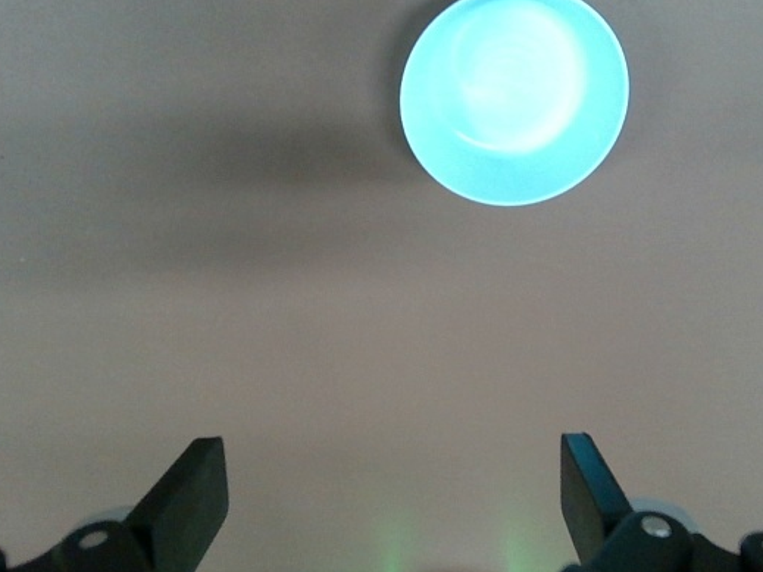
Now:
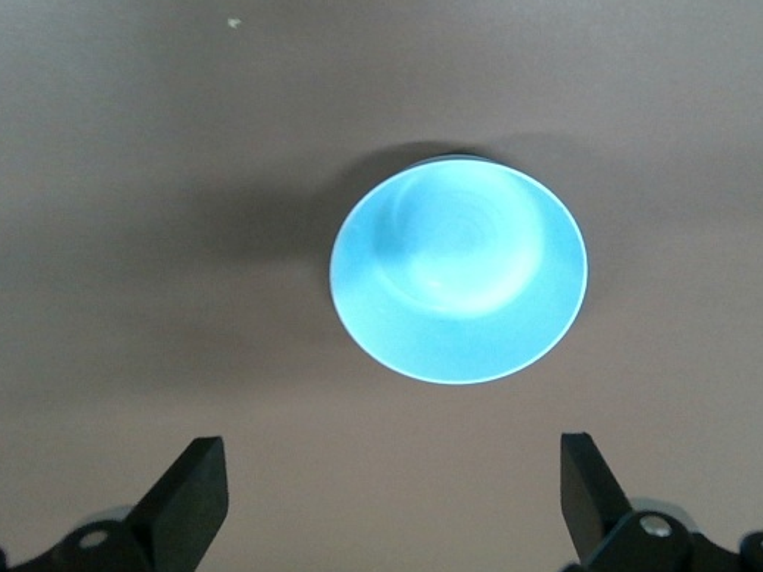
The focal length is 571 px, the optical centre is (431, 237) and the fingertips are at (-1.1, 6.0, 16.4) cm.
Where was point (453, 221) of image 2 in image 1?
[506, 61]
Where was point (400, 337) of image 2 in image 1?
[456, 166]
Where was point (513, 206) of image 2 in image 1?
[561, 45]
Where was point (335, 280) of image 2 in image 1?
[404, 101]
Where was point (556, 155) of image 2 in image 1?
out of view
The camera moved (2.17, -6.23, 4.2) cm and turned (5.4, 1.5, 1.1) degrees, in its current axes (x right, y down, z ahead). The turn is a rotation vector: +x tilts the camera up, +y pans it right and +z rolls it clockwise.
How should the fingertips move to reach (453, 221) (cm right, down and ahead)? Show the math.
Same point in image 1: (506, 61)
Lens distortion: small
Corrected for the turn = (506, 61) rotated by (-5.4, -1.5, -1.1) degrees = (486, 118)
Parallax in y = 118 - 221 = -103 px
Pixels from centre = 118 - 237 = -119 px
Depth = (focal length * move down - pixels from centre * move ahead) / parallax = (571 * (-6.23) - (-119) * 4.2) / (-103) = (-3557.33 - (-499.8)) / (-103) = -3057.53 / (-103) = 29.7 cm
Right of the camera = (x - centre x) * depth / focal length = (453 - 431) * 29.7 / 571 = 1.1 cm
Down from the camera = (y - centre y) * depth / focal length = (221 - 237) * 29.7 / 571 = -0.8 cm
Offset = (right, down, depth) - fingertips = (1.1, -0.8, 29.7) - (-1.1, 6.0, 16.4) = (2.2, -6.8, 13.3) cm
Would closing now pinch that exact spot? no
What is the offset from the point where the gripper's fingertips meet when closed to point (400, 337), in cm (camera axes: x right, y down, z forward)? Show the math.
Same point in image 1: (456, 166)
Lens distortion: small
Corrected for the turn = (456, 166) rotated by (-5.4, -1.5, -1.1) degrees = (440, 220)
Parallax in y = 220 - 337 = -117 px
Pixels from centre = 220 - 237 = -17 px
Depth = (focal length * move down - pixels from centre * move ahead) / parallax = (571 * (-6.23) - (-17) * 4.2) / (-117) = (-3557.33 - (-71.4)) / (-117) = -3485.93 / (-117) = 29.8 cm
Right of the camera = (x - centre x) * depth / focal length = (400 - 431) * 29.8 / 571 = -1.6 cm
Down from the camera = (y - centre y) * depth / focal length = (337 - 237) * 29.8 / 571 = 5.2 cm
Offset = (right, down, depth) - fingertips = (-1.6, 5.2, 29.8) - (-1.1, 6.0, 16.4) = (-0.5, -0.8, 13.4) cm
Would closing now pinch that exact spot? no
